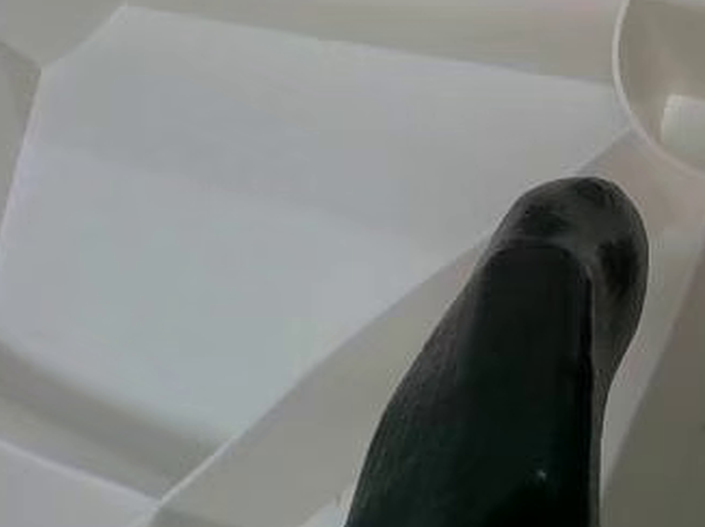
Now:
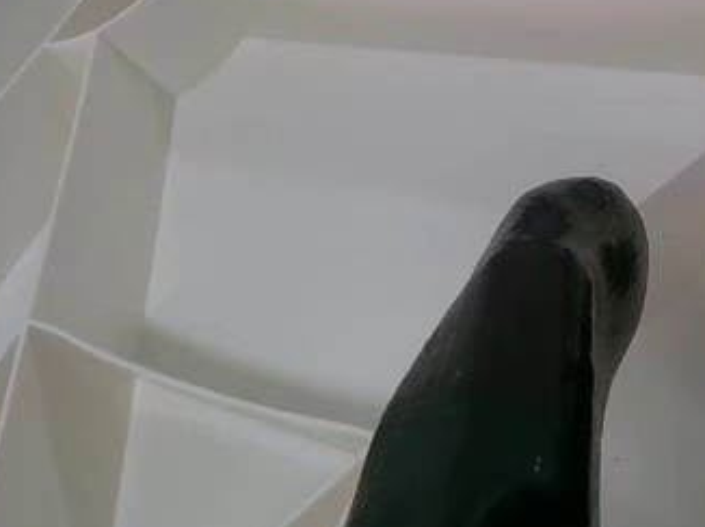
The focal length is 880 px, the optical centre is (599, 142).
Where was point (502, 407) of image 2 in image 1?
on the gripper
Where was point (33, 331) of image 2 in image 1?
out of view
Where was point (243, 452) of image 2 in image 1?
[57, 484]
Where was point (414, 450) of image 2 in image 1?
on the gripper
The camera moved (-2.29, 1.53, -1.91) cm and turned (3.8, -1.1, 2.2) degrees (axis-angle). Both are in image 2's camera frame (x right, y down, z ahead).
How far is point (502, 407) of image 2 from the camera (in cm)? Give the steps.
Match in image 1: it moves with the camera, so can't triangulate
Estimated depth ≈ 6.1 cm
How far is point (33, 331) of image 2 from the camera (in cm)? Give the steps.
Match in image 1: out of view, so can't triangulate
Estimated depth ≈ 19.7 cm
